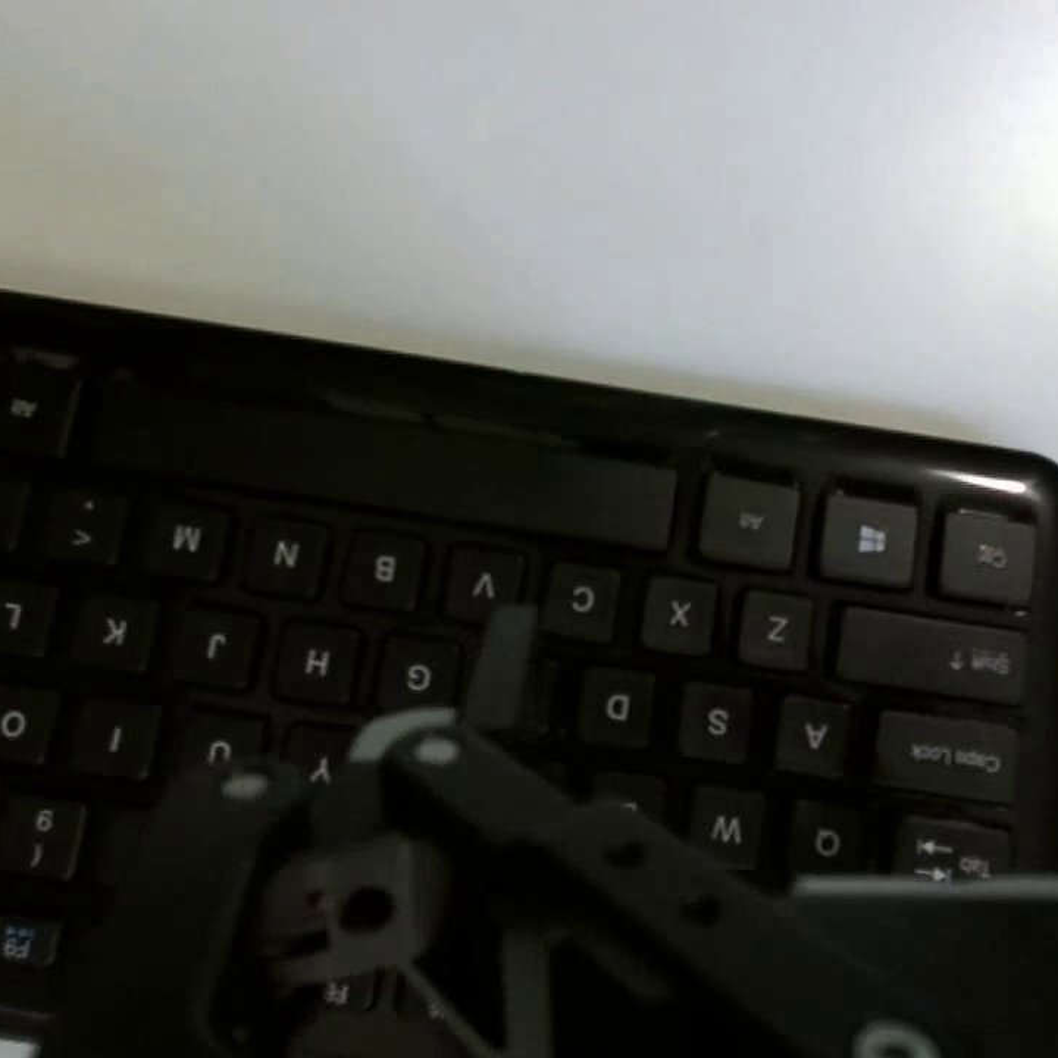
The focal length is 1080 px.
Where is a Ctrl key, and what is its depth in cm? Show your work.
Pixel: (988, 556)
Endpoints: (940, 552), (1034, 562)
Size in pixels = sqrt((1034 - 940)^2 + (562 - 552)^2) = 95 px
Real size ≈ 1.9 cm
Distance = focal length * real size / size in pixels = 1080 * 1.9 / 95 = 21.6 cm
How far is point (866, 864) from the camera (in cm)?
20.2
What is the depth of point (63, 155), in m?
0.228
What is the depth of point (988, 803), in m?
0.204
